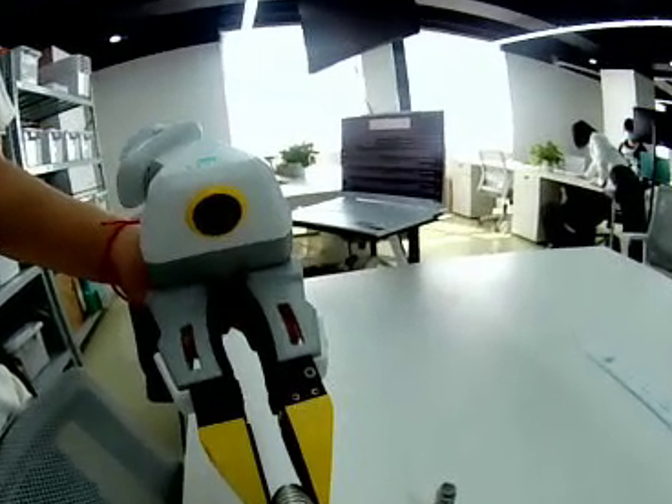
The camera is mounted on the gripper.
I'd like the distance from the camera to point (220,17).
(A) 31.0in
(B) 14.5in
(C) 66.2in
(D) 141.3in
(D)
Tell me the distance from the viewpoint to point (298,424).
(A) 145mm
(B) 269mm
(A)
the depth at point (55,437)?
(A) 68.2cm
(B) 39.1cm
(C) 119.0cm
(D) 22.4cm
(D)
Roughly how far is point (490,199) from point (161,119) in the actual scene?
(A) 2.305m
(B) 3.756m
(B)
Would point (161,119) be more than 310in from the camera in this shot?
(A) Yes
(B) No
(B)
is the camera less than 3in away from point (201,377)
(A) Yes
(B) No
(B)
